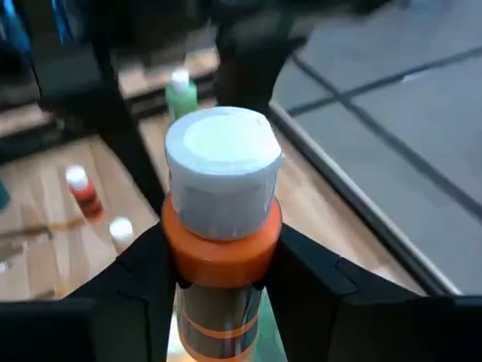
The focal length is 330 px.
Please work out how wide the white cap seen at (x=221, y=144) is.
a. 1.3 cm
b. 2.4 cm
b
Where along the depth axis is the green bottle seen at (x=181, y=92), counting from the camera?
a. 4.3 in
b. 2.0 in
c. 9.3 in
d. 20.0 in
d
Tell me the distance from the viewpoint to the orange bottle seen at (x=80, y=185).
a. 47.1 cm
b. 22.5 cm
a
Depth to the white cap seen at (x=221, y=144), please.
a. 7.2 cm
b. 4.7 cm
a
